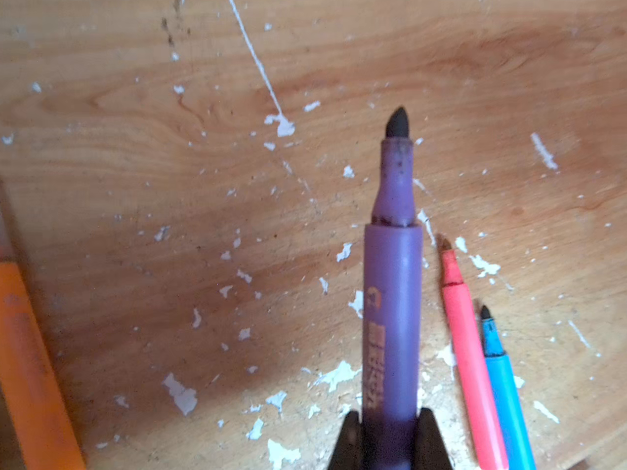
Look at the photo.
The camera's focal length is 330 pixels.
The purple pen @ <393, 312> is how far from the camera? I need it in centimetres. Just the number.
7.8

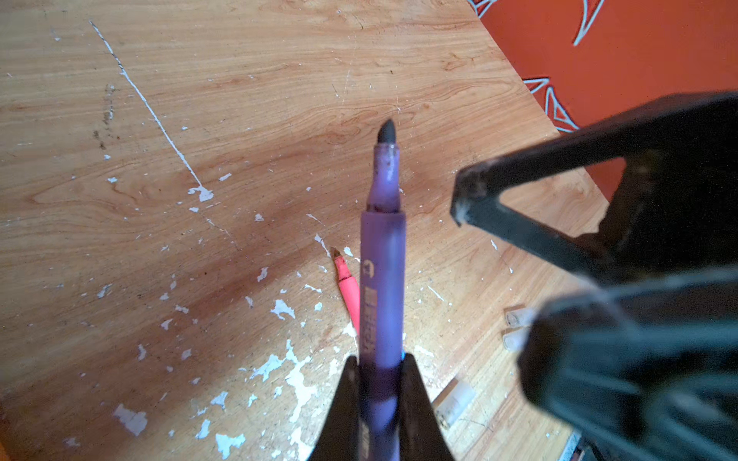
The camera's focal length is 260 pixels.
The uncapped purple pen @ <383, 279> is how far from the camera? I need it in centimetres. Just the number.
8.0

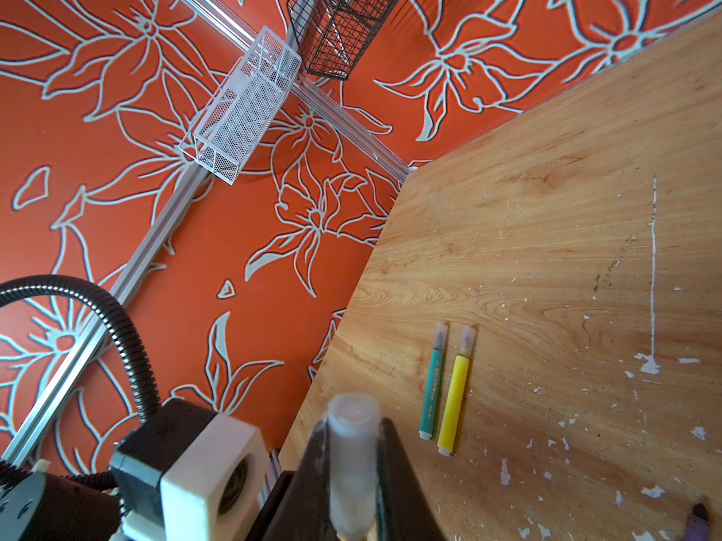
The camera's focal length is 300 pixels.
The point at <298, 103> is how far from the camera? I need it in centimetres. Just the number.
74.0

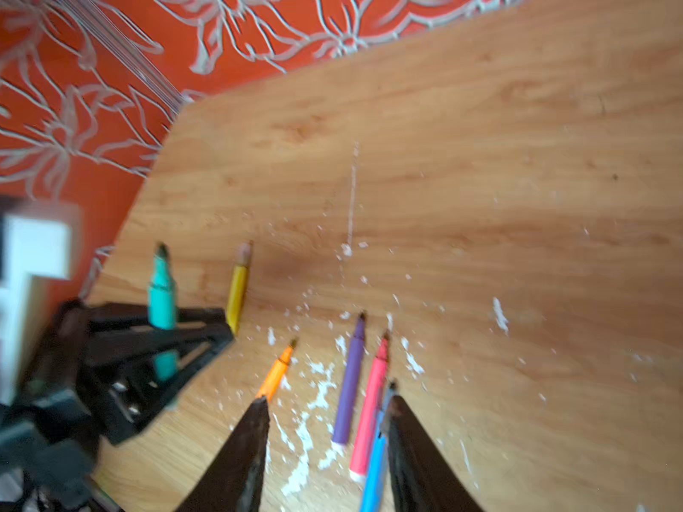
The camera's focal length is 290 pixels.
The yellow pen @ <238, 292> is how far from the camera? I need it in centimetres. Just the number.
39.8

